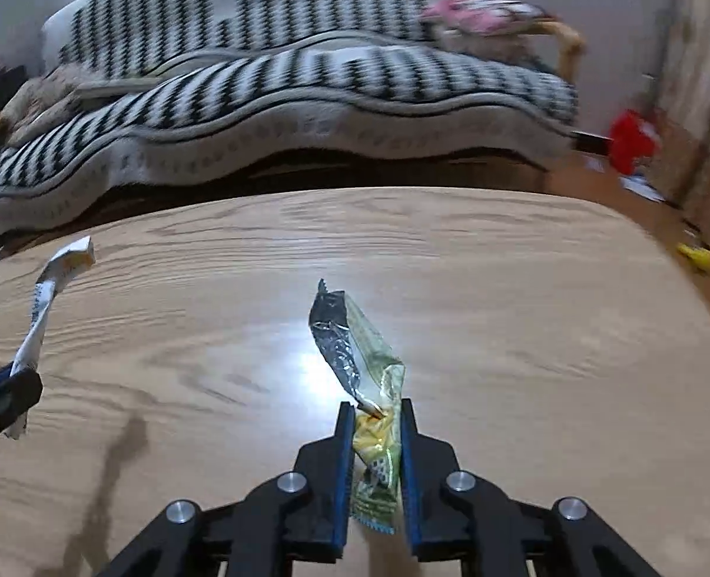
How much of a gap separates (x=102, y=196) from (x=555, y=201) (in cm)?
83.8

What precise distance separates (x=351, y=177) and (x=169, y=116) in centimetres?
40.2

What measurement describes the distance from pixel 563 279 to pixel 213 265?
11.59 inches

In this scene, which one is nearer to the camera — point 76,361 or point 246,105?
point 76,361

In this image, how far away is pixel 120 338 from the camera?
236 millimetres

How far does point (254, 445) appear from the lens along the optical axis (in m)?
0.183

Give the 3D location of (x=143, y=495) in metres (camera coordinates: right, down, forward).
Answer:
(-0.125, 0.115, 0.158)

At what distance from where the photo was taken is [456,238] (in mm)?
304

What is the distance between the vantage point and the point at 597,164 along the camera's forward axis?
1.467 m

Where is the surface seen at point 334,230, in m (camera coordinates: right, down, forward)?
(-0.018, -0.050, 0.312)

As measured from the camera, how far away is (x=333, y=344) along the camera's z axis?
0.125m

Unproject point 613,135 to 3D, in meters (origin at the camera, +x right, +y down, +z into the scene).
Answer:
(1.359, -0.876, 1.448)

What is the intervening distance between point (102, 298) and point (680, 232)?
6.255 ft

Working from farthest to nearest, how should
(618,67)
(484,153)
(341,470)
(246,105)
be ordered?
(618,67), (484,153), (246,105), (341,470)

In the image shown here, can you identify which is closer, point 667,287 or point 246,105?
point 667,287

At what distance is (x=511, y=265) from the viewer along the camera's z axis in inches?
11.03

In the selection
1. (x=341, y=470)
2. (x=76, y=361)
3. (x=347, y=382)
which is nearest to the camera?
(x=341, y=470)

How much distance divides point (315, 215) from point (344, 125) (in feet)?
1.324

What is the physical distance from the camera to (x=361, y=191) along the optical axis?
1.166 ft

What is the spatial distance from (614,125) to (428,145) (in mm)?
1549

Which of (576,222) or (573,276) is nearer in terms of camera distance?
(573,276)

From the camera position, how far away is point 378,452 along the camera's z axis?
0.094 metres

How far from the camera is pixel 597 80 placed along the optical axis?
1.268 m
